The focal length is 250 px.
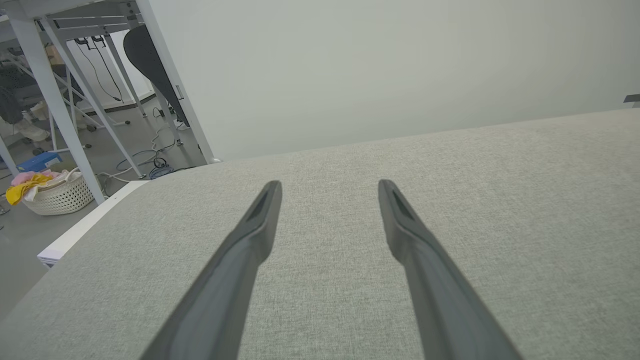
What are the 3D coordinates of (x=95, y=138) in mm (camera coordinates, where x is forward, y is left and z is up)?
(2018, 1934, 276)

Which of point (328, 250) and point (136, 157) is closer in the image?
point (328, 250)

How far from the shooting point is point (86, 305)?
0.222m

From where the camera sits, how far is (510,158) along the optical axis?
0.987 ft

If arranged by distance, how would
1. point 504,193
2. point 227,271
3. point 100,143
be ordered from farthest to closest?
point 100,143
point 504,193
point 227,271

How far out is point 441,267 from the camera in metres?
0.067

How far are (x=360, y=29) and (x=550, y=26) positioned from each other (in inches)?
16.66

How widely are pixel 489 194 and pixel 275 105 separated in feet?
1.681

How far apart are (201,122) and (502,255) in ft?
2.273

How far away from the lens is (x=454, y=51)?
0.546m

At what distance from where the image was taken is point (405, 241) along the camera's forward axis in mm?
80

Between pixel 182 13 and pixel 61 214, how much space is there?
47.78 inches

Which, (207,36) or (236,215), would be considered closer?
(236,215)

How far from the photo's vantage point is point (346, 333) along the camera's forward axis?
0.169 metres

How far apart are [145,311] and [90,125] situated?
114.69 inches

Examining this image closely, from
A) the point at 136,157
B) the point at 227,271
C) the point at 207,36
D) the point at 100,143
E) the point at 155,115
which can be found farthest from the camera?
the point at 155,115

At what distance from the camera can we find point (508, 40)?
0.530 m

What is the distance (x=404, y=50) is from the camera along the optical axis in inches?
21.46

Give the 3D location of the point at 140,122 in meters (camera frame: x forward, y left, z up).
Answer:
(2.148, 1.615, 0.439)

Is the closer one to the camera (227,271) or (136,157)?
(227,271)

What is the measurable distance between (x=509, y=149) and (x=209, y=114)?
647 mm

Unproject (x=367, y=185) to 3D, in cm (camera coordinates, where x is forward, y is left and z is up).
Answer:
(29.7, -5.8, -1.8)

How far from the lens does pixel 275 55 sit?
557 millimetres
